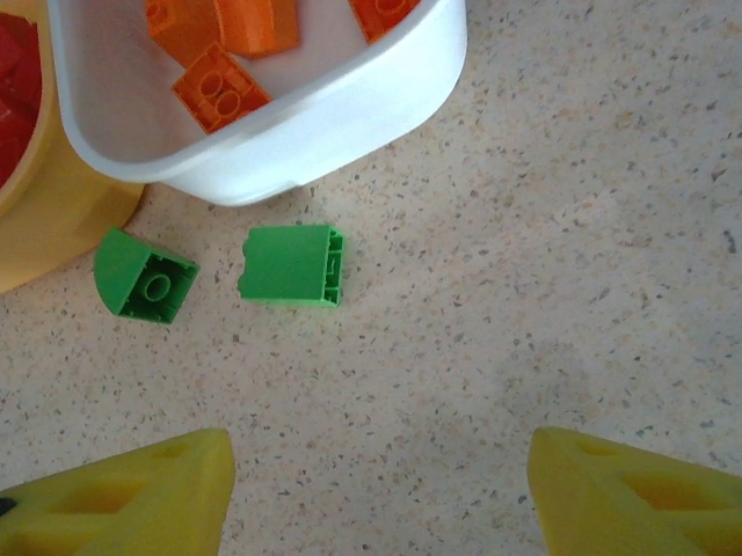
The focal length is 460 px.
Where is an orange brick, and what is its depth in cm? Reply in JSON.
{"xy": [217, 92], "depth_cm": 20.3}
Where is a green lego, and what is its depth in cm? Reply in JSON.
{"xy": [143, 280], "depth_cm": 19.5}
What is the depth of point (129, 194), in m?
0.222
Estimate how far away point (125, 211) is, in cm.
22.5
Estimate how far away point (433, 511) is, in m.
0.162
